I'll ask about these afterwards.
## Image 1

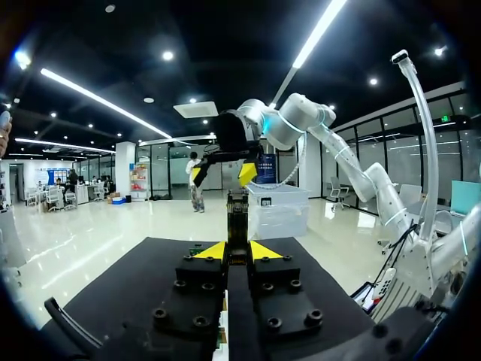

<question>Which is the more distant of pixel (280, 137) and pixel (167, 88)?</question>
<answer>It's pixel (167, 88).</answer>
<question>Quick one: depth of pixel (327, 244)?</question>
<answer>Looks like 2.06 metres.</answer>
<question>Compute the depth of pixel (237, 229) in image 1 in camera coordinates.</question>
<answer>Its depth is about 0.13 metres.</answer>
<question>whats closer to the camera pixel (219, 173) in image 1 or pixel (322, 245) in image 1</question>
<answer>The closer one is pixel (322, 245) in image 1.</answer>
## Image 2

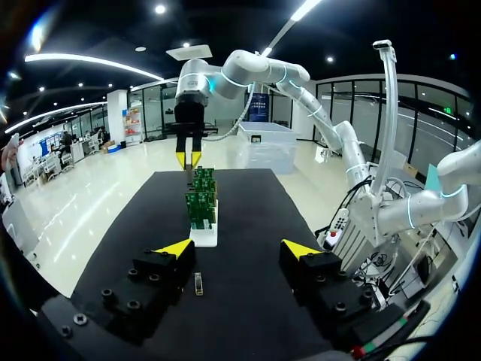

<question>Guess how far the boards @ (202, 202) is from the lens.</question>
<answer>Close to 0.37 metres.</answer>
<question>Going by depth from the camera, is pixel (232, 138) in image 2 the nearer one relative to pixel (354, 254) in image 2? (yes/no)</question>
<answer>no</answer>
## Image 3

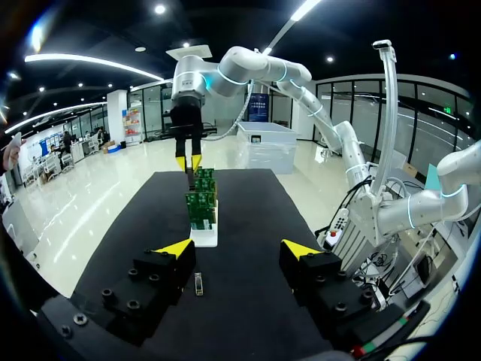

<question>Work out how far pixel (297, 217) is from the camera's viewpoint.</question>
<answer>The depth is 0.52 metres.</answer>
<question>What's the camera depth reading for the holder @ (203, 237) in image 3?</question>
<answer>The holder @ (203, 237) in image 3 sits about 0.42 metres away.</answer>
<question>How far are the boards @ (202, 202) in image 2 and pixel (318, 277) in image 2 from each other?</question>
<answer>approx 0.34 metres</answer>
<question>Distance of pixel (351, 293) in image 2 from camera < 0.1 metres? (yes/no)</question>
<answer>yes</answer>
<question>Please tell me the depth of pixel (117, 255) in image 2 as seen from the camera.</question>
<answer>The depth is 0.31 metres.</answer>
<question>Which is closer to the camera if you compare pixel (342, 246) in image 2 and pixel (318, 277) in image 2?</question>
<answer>Pixel (318, 277) in image 2 is the nearer one.</answer>
